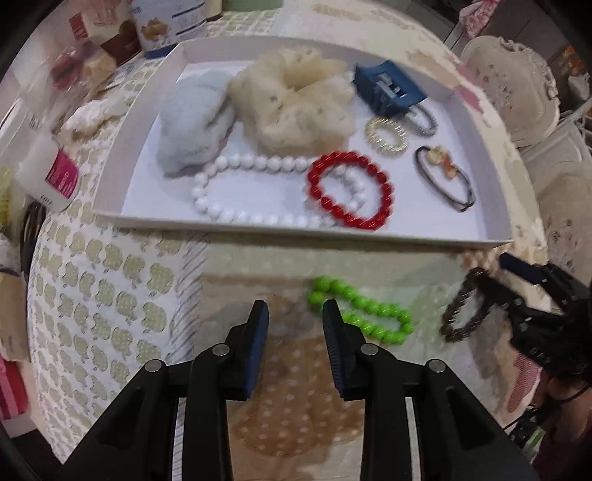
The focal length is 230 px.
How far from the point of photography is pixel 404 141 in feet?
0.560

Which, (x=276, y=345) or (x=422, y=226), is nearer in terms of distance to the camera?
(x=276, y=345)

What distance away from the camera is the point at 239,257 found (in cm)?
13.7

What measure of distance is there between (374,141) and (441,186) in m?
0.076

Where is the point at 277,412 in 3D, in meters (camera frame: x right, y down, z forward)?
(-0.012, 0.105, 0.118)

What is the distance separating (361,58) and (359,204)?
183 mm

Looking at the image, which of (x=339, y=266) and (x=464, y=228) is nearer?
(x=339, y=266)

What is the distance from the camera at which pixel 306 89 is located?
0.138 meters

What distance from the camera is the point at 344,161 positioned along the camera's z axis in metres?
0.151

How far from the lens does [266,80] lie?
122 millimetres

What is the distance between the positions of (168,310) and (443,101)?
0.372 m

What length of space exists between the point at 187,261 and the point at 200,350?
2.23 inches

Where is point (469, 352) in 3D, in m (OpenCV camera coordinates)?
(0.155, 0.093, 0.143)

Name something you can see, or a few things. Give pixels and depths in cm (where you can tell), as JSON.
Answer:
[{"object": "brown bead bracelet", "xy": [466, 307]}, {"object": "white bead necklace", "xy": [259, 163]}, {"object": "cream scrunchie", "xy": [292, 104], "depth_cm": 13.1}, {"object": "green bead bracelet", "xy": [363, 315]}, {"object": "pale scrunchie", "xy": [192, 126], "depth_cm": 11.1}, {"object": "white tray", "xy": [259, 226], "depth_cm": 11.2}]

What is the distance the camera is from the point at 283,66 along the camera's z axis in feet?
0.459

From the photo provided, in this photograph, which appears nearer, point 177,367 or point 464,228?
point 177,367

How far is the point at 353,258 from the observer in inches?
5.79

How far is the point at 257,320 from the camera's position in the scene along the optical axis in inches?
3.85
